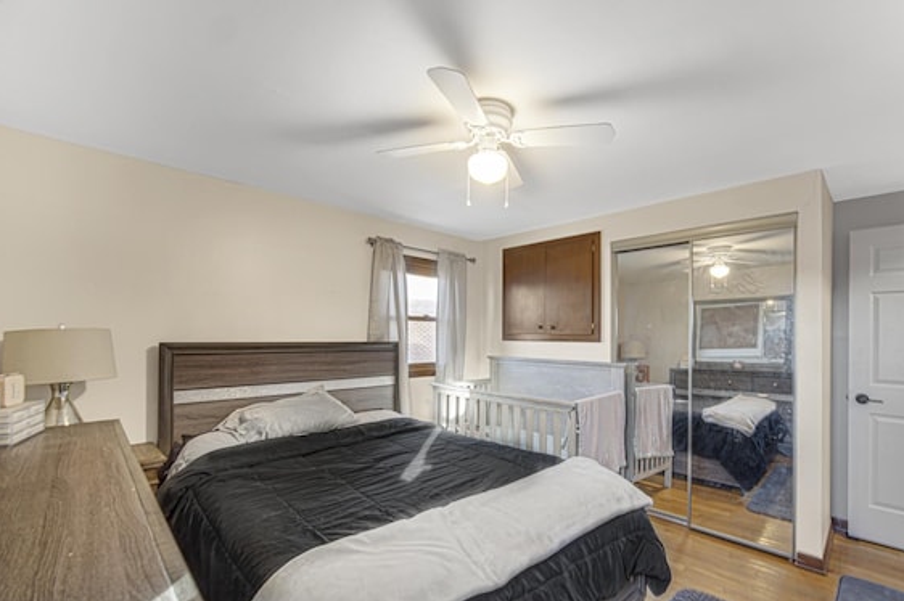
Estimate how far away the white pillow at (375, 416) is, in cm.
319.5
